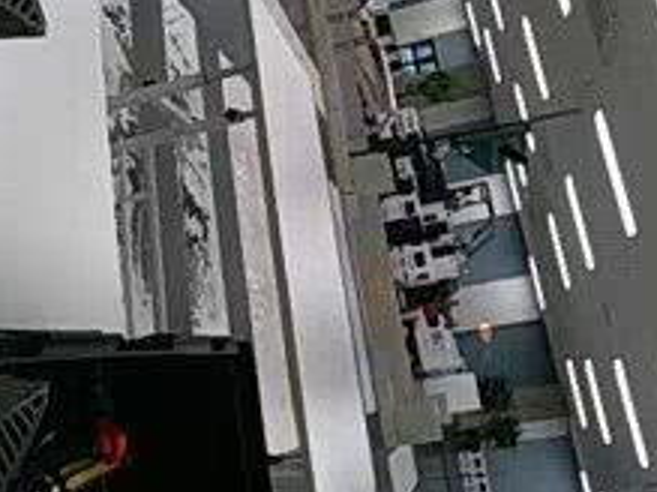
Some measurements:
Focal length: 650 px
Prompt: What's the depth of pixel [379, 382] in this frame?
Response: 664.6 cm

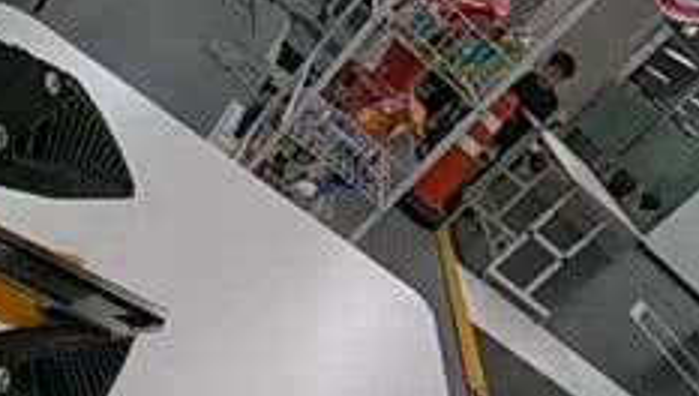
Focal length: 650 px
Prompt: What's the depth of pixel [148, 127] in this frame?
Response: 68.1 cm

